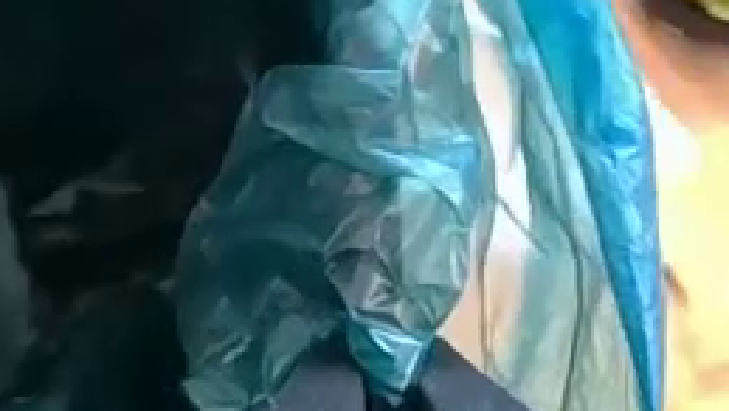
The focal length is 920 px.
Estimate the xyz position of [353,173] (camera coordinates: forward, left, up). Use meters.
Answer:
(0.101, 0.001, 0.004)

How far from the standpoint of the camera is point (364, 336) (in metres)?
0.095

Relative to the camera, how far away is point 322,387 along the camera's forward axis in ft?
0.289

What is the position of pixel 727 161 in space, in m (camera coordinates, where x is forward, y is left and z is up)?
(0.444, -0.171, 0.020)

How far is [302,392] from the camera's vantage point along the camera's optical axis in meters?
0.086

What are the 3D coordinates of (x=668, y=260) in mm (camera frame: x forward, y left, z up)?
(434, -140, -26)

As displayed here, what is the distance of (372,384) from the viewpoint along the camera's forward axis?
91 millimetres

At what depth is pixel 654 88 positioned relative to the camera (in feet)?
1.486

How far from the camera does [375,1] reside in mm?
106

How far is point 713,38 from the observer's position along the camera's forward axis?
424 mm

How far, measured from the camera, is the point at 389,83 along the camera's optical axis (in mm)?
103

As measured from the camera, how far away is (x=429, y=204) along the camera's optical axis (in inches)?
3.91
